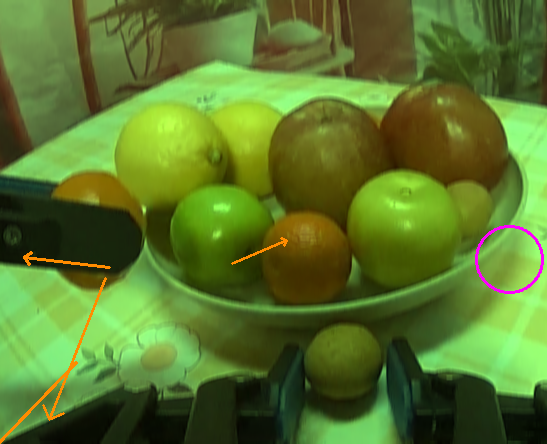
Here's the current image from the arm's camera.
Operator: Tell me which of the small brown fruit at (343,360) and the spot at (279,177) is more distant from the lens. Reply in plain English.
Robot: That's the spot at (279,177).
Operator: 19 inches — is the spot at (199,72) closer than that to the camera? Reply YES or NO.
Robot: NO.
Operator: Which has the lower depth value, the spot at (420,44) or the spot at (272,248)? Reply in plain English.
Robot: Should be the spot at (272,248).
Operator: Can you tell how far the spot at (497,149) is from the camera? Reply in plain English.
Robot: It's 8.3 inches away.
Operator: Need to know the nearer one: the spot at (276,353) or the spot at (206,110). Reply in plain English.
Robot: It's the spot at (276,353).
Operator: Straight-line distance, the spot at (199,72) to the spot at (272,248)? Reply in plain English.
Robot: Roughly 19.6 inches in a straight line.
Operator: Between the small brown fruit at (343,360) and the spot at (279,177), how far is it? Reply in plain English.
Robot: Approximately 4.3 inches.
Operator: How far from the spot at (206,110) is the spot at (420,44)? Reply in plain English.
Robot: 18.2 inches
